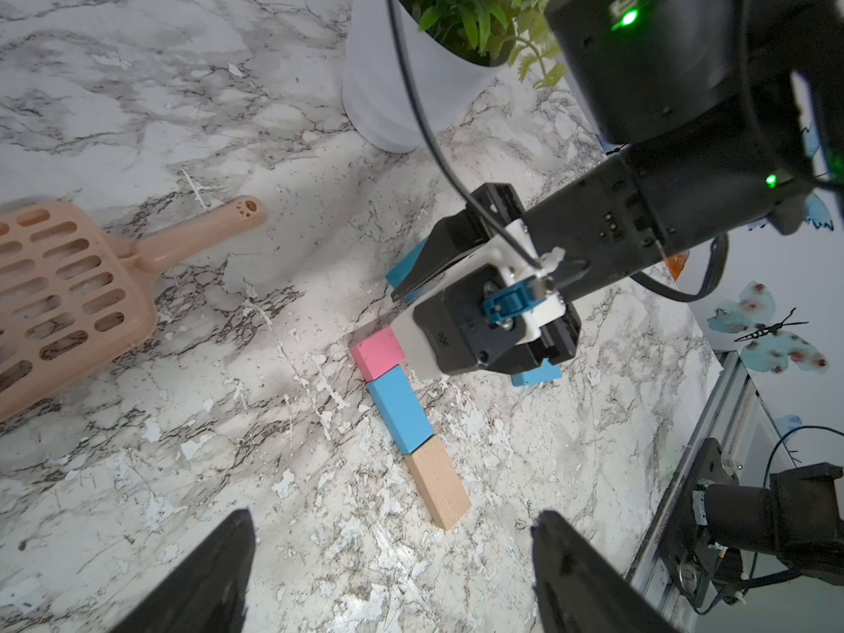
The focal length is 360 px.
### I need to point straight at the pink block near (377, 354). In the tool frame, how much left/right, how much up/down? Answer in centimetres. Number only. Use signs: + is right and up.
(-1, -6)

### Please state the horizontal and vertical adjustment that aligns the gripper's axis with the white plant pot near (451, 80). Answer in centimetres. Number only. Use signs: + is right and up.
(4, 12)

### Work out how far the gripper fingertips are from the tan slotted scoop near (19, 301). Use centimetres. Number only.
22

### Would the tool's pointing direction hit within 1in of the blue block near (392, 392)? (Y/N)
N

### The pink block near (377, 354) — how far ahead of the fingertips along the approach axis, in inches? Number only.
7

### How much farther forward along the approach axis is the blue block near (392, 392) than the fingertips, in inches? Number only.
6

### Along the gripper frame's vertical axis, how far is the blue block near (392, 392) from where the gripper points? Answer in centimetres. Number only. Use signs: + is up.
-8

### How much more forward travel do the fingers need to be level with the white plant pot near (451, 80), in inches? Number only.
10

